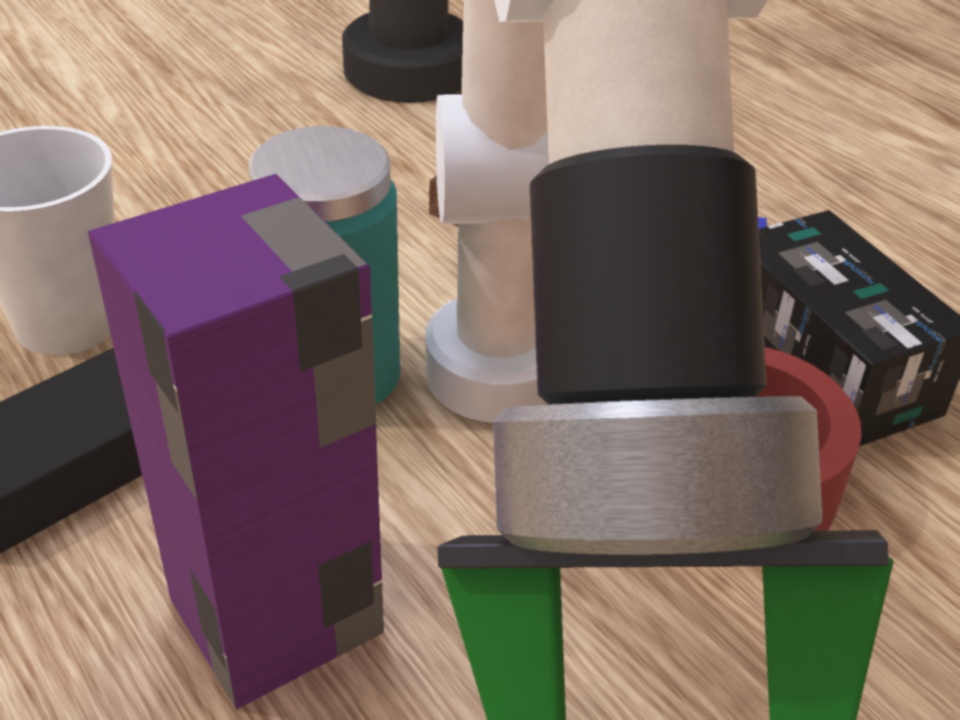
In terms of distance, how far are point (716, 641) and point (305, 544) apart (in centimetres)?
19.4

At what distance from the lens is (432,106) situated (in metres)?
0.889

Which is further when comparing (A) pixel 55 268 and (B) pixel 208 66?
(B) pixel 208 66

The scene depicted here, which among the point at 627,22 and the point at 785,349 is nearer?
the point at 627,22

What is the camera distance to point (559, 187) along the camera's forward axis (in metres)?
0.280

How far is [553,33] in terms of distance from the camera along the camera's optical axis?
0.292m

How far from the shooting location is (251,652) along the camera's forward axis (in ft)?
1.550

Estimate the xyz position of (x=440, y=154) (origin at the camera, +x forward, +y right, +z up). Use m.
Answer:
(0.554, -0.019, 0.097)

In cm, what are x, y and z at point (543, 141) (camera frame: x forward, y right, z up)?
(53.4, 2.9, 9.9)

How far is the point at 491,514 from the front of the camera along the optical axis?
0.577m

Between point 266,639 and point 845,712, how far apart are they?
0.263m

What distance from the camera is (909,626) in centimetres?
53.2

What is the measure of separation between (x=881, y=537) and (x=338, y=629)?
0.924 feet

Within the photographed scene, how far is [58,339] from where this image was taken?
2.130ft

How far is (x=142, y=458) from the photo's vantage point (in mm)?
465

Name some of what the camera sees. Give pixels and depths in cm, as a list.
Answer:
- box [252, 424]: 40.1 cm

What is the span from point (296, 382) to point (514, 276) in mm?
202

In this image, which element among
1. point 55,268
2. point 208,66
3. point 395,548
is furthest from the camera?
point 208,66
